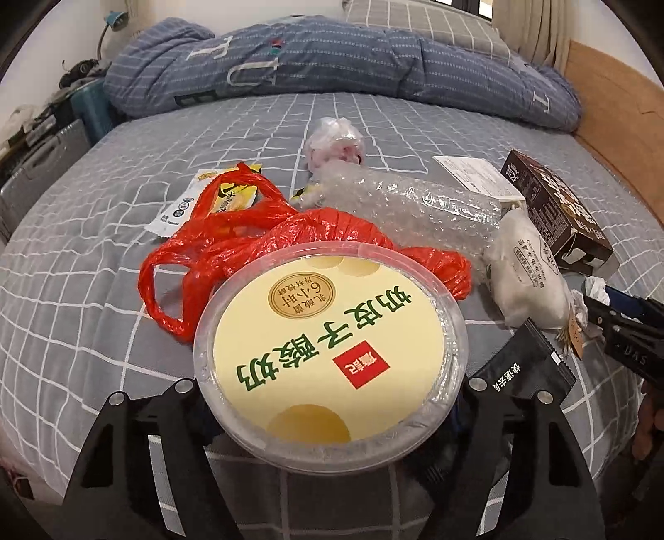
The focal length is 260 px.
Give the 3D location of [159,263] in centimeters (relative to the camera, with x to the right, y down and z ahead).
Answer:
(-9.1, -0.5, 11.5)

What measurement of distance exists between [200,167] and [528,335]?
0.36 m

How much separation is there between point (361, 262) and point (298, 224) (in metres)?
0.04

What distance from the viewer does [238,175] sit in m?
0.14

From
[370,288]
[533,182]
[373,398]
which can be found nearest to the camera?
[373,398]

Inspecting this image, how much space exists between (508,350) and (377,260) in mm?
103

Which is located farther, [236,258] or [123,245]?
[123,245]

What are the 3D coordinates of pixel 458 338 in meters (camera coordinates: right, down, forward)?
(0.038, 0.019, 0.067)

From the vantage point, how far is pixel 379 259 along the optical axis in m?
0.09

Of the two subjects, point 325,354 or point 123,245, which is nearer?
point 325,354

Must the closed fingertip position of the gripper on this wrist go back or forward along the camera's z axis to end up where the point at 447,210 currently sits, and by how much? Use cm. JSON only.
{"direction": "forward", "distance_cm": 2.4}

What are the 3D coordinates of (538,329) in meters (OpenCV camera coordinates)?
(0.136, 0.037, 0.122)

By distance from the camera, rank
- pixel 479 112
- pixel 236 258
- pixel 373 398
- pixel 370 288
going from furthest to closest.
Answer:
pixel 479 112
pixel 236 258
pixel 370 288
pixel 373 398

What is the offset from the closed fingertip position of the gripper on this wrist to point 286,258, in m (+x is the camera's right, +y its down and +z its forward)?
(-0.016, -0.040, -0.037)

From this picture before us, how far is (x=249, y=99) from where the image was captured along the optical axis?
55.6 centimetres

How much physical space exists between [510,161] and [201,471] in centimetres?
35.8

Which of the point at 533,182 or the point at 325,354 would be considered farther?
the point at 533,182

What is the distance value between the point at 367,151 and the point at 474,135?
0.32 m

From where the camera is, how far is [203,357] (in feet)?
0.21

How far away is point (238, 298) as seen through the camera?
0.08m

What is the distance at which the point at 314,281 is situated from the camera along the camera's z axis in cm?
8.6

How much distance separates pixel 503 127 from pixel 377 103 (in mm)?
384

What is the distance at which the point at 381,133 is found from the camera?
35.0cm

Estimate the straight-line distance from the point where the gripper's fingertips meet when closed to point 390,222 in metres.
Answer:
0.09

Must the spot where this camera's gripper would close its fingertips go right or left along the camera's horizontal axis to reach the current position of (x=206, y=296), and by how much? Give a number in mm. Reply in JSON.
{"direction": "left", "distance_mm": 56}

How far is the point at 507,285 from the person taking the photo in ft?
0.43

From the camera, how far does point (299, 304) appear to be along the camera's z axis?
7.9 centimetres
